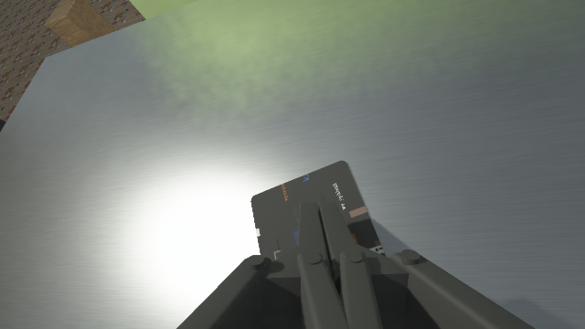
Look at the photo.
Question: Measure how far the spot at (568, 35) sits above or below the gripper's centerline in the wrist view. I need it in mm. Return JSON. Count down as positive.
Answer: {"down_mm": -78}

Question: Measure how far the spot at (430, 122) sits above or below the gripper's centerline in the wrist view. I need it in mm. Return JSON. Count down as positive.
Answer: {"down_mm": -39}

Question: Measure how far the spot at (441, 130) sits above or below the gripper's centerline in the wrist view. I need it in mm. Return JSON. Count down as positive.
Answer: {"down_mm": -36}

